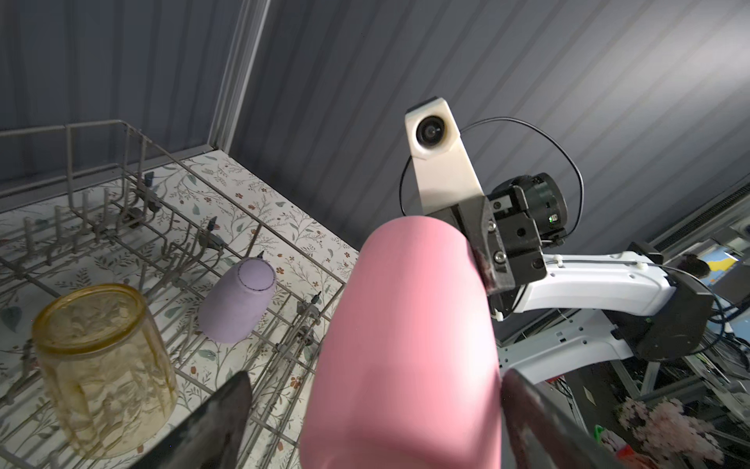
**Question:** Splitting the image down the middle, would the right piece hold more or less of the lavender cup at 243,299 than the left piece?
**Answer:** less

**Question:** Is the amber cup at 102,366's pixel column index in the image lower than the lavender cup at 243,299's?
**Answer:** yes

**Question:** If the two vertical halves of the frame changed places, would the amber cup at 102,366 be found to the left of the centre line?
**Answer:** no

